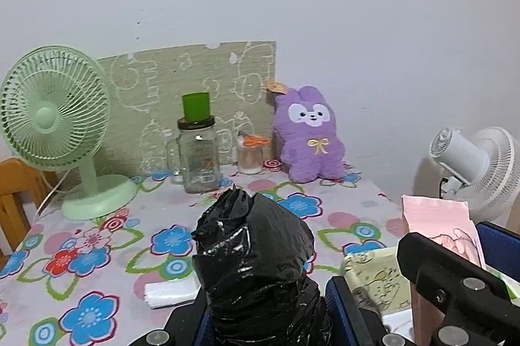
Suppose you list the objects from nearest to farthest relative to the camera. Is the purple plush bunny listed earlier than the green fan?
=> no
Turn this picture upside down. Is the green fan then on the right or left of the purple plush bunny?
=> right
If this image were split down the middle into two tiles, which tile would lack the green fan, right or left?
=> right
Cutting a taut straight cable from the camera to each object, which object, the green fan or the purple plush bunny, gets the shorter cable?
=> the green fan
